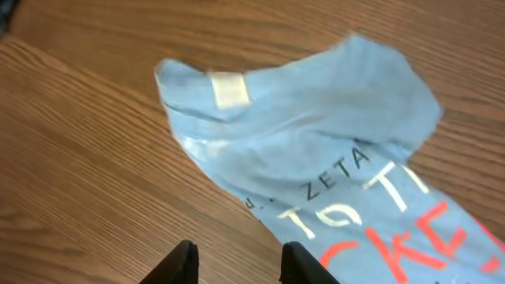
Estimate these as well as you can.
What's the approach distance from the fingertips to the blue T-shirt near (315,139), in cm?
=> 13.9
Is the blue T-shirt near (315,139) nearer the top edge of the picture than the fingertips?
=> Yes
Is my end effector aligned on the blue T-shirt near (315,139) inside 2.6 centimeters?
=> No
